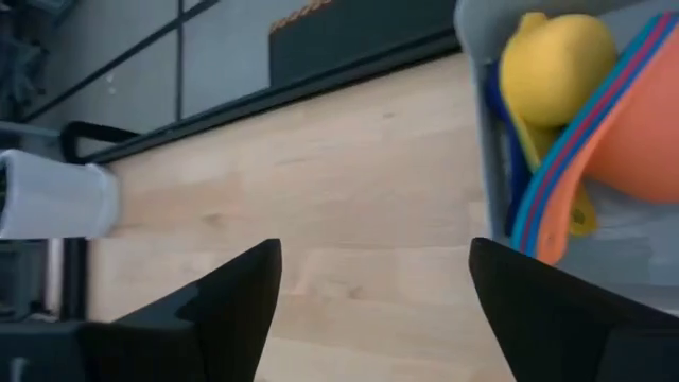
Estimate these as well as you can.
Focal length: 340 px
From the camera's point of view, is the spot at (248,254) or the spot at (242,69) farther away?
the spot at (242,69)

depth from camera for the spot at (86,276)
Measure in cm.
63.1 centimetres

Tell me the distance from the viewpoint to the spot at (650,184). Measure in cm.
16.8 centimetres

Out of the spot at (381,239) and the spot at (101,62), which one is the farther away?
the spot at (101,62)

How far would I have to move to get from the spot at (86,276) to the spot at (650,184) in a straight line in cm?
79.2 centimetres

